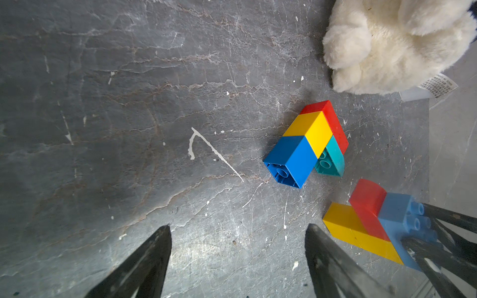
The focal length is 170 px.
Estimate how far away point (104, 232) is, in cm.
11.1
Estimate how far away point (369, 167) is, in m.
0.31
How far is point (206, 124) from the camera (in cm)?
14.8
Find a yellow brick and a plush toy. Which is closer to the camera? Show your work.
Yellow brick: at (310, 125), depth ≈ 17.2 cm
Plush toy: at (391, 42), depth ≈ 19.9 cm
Depths: 17.2 < 19.9
Closer to the camera: yellow brick
